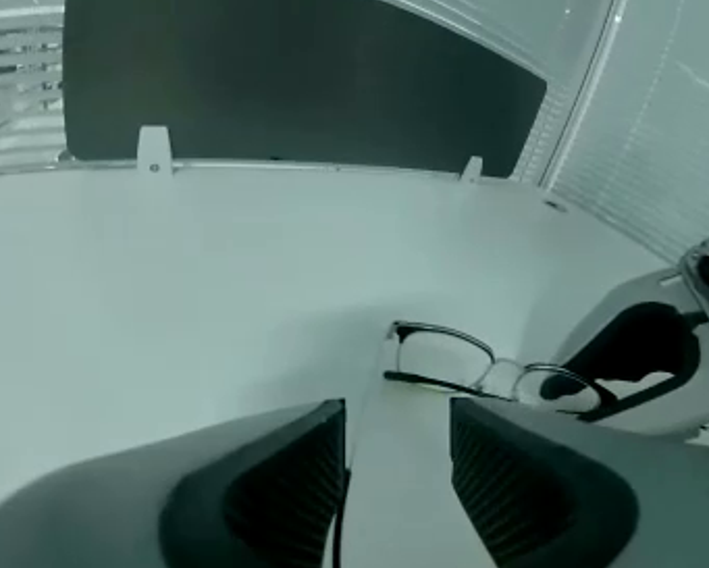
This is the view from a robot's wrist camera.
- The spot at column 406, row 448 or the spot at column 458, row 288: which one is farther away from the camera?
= spot at column 458, row 288
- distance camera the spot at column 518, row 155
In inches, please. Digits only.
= 25.0
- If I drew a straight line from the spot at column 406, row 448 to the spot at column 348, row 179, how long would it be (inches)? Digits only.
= 15.1
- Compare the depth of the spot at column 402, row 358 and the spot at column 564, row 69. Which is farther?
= spot at column 564, row 69
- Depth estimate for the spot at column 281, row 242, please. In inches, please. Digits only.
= 11.7
